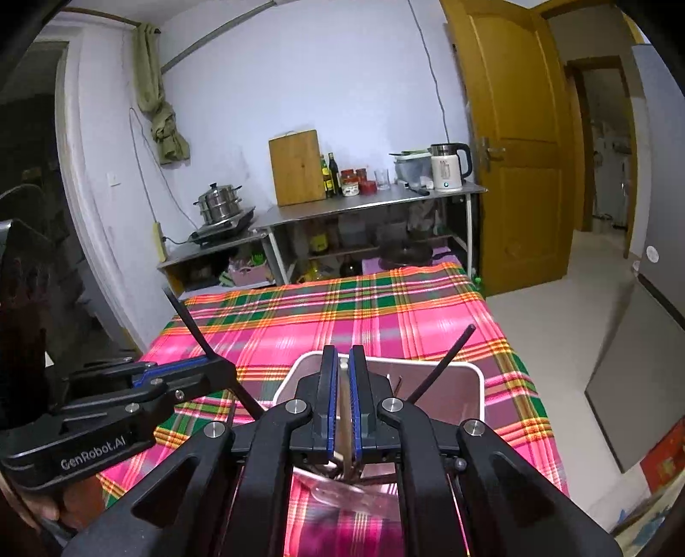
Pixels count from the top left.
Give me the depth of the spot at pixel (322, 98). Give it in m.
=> Roughly 1.275 m
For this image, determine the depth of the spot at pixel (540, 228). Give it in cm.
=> Roughly 126.7 cm
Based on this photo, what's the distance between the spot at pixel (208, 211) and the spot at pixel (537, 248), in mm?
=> Roughly 2009 mm
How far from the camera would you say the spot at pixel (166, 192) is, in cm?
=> Roughly 133.7 cm
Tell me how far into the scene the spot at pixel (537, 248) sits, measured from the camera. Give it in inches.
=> Roughly 52.5 in
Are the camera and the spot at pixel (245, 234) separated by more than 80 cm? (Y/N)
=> Y
